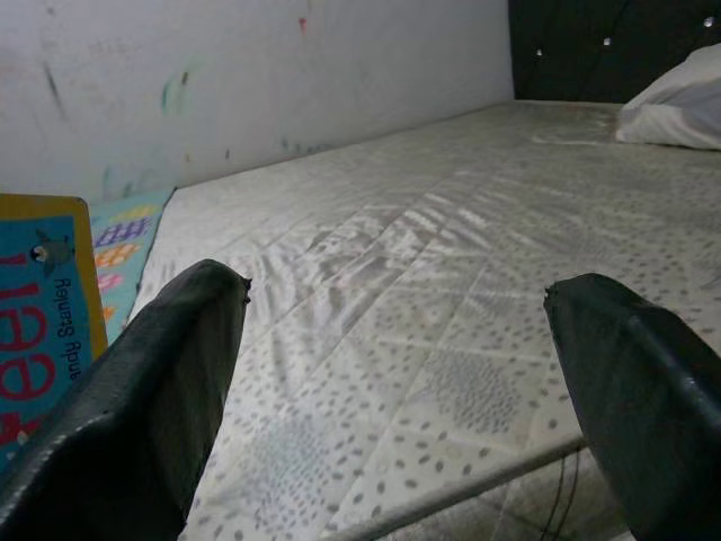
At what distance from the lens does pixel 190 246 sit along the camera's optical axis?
835 mm

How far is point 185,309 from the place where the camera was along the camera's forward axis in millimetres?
76

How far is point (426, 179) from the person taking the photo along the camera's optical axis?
0.917 m

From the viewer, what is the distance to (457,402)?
34.3cm

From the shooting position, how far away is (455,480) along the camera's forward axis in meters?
0.286

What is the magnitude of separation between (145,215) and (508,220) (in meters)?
0.849

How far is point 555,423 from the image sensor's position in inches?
12.18

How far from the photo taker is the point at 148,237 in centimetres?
93.8

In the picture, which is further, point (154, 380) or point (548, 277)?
point (548, 277)

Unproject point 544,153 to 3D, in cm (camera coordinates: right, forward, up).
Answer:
(37.5, 92.2, 22.9)

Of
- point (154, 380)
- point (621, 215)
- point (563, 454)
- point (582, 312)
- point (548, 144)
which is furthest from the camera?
point (548, 144)

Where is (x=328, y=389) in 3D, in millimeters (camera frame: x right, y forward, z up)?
(-26, 388, -104)

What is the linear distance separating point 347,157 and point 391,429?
3.439 feet

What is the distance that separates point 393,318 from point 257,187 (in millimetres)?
794

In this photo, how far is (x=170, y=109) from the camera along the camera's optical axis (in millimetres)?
1315

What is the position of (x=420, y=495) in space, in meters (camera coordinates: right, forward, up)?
(0.038, 0.282, -0.141)

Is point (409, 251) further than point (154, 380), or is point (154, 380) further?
point (409, 251)

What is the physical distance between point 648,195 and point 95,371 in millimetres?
719

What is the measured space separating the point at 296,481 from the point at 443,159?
87.2 cm

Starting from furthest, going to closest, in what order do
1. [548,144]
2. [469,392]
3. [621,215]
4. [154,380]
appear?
1. [548,144]
2. [621,215]
3. [469,392]
4. [154,380]

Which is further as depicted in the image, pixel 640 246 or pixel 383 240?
pixel 383 240

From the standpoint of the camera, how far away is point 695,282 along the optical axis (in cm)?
42.0

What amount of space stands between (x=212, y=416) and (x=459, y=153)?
105.9 centimetres
